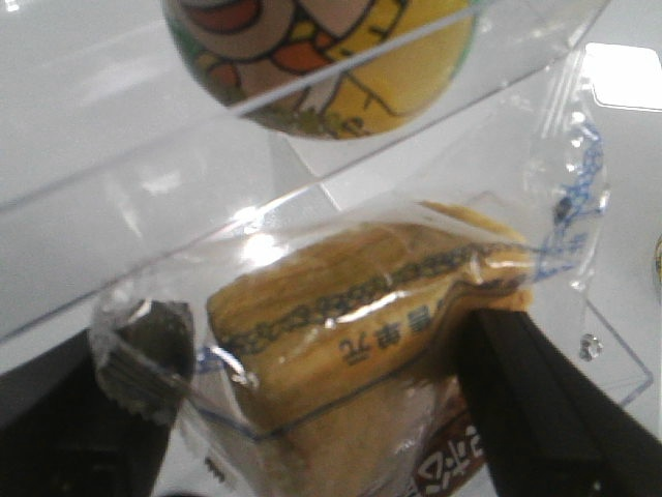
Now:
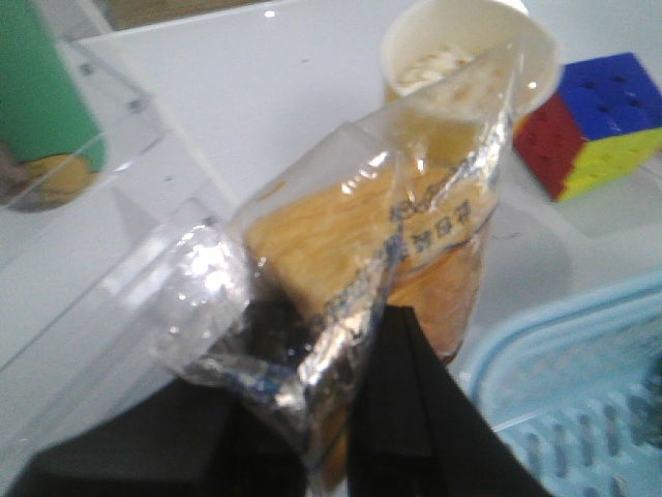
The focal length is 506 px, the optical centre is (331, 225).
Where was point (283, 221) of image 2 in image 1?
moved
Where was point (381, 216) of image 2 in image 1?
moved
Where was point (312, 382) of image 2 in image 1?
moved
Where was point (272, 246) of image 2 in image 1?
moved
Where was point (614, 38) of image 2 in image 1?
out of view
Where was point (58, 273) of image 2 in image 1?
[177, 224]
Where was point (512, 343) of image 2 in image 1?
out of view
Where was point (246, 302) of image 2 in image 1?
moved
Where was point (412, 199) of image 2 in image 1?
moved
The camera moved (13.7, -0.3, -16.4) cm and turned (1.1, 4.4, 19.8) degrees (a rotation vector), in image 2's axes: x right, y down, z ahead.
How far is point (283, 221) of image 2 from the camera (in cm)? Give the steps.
Same point in image 1: it moved, so can't triangulate
Depth ≈ 10.9 cm
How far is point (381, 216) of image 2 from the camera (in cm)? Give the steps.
Same point in image 1: it moved, so can't triangulate
Depth ≈ 11.0 cm
